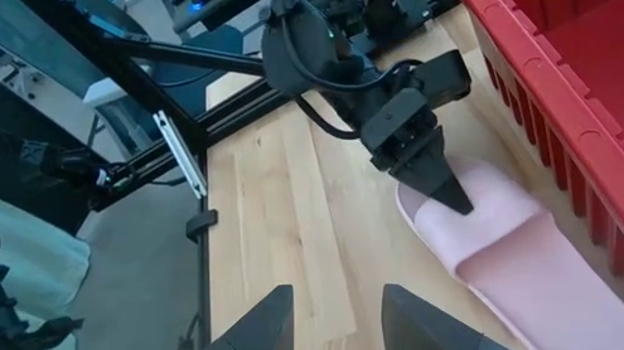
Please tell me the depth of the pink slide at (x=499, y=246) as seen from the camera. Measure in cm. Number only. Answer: 38.6
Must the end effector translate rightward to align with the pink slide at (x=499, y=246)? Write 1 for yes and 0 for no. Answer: 1
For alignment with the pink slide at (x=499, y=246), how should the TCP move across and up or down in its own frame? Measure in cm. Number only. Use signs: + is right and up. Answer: [17.3, -9.6]
